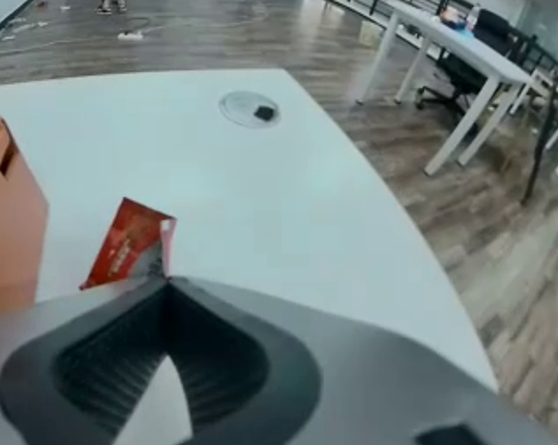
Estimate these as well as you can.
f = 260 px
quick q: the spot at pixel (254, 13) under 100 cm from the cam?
no

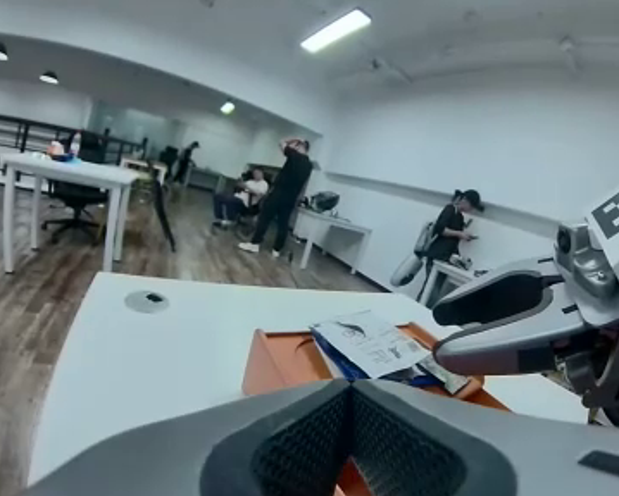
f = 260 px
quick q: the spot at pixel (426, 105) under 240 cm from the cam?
no

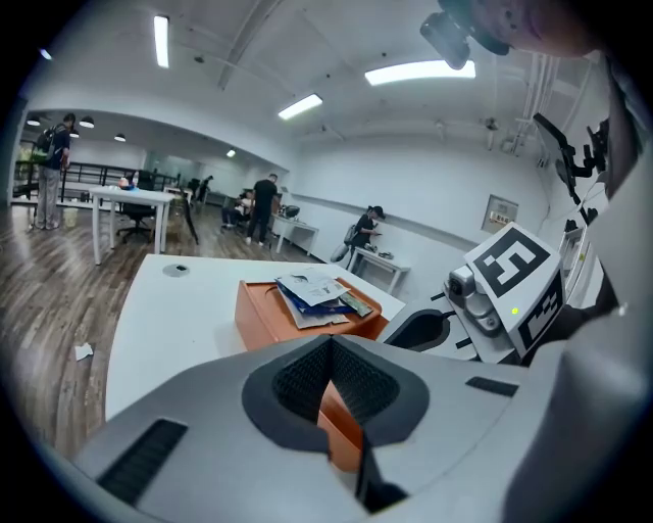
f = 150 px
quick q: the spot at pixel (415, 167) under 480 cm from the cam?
yes

